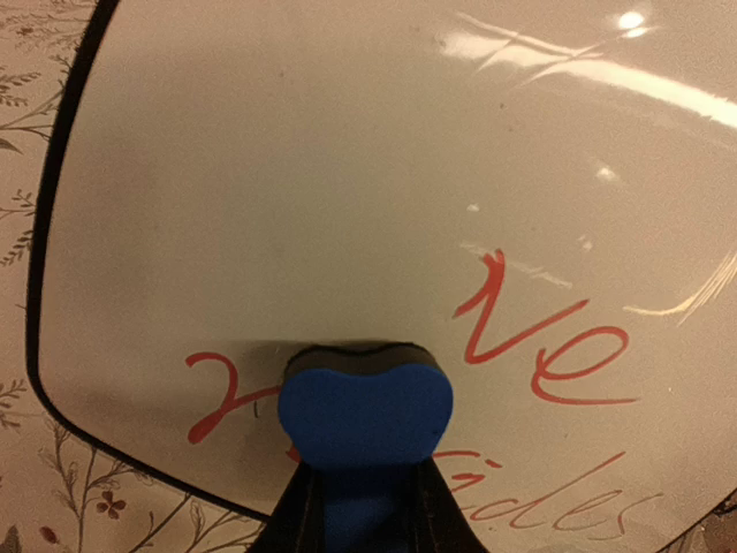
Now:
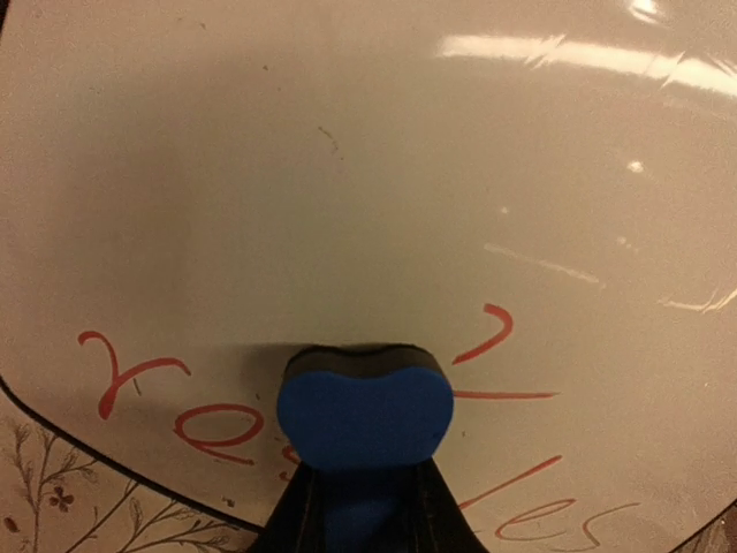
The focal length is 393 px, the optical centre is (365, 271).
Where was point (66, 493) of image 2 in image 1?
[116, 498]
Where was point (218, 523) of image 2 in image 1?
hidden
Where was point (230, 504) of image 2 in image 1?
hidden
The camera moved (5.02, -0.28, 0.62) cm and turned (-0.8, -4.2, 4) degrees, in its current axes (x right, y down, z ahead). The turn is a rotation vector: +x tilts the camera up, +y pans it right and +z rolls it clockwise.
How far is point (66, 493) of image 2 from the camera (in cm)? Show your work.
In image 1: (116, 498)
Lens distortion: too large to triangulate
Depth ≈ 12.4 cm
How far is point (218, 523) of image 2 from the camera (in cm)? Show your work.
In image 1: hidden, so can't triangulate
Depth ≈ 14.7 cm
